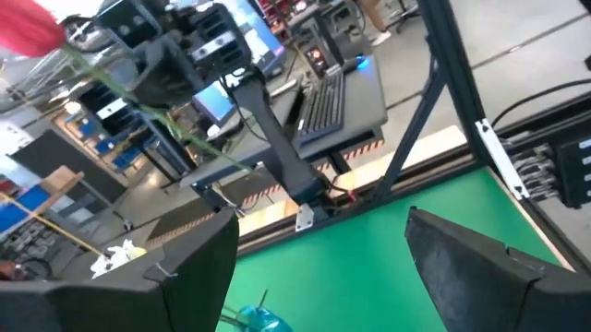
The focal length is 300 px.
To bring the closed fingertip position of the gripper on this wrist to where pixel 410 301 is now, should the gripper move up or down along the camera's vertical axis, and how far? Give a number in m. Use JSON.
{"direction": "down", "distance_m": 0.193}

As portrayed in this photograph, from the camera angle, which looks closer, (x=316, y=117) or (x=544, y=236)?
(x=544, y=236)

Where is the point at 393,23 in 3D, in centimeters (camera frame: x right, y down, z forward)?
(141.9, -216.2, 441.3)

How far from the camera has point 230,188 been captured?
3.359m

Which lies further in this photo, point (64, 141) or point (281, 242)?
point (64, 141)

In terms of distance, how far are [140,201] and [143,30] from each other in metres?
5.348

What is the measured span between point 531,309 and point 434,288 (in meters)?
0.034

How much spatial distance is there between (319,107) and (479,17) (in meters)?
3.447

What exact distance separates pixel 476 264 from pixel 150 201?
5225 mm

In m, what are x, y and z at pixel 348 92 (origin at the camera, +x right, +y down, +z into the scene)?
(0.192, -0.290, 1.138)

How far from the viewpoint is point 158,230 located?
3651 mm

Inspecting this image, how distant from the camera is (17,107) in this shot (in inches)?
184.09

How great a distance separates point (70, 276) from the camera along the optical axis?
12.717 feet

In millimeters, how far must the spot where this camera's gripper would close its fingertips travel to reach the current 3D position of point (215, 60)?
245

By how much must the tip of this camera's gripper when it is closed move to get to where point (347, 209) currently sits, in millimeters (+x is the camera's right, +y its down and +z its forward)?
(105, 77, 588)

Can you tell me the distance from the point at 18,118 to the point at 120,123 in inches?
240.79

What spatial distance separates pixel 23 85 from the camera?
470.1cm

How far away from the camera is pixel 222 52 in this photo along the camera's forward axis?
0.976ft

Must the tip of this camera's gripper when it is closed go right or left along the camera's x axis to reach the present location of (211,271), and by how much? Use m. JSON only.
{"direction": "left", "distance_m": 0.034}

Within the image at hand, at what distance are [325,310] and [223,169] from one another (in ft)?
2.073

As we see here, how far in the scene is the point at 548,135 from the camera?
562 millimetres

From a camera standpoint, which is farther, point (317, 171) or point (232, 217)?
point (317, 171)

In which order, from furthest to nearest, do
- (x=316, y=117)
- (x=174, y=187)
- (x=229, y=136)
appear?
(x=174, y=187) > (x=229, y=136) > (x=316, y=117)

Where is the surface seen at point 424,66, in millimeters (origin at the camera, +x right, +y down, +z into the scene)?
(1311, -1062, 3093)

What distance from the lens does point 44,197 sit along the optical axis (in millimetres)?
3238

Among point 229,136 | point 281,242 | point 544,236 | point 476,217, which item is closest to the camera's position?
point 544,236

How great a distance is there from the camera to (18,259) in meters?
2.630
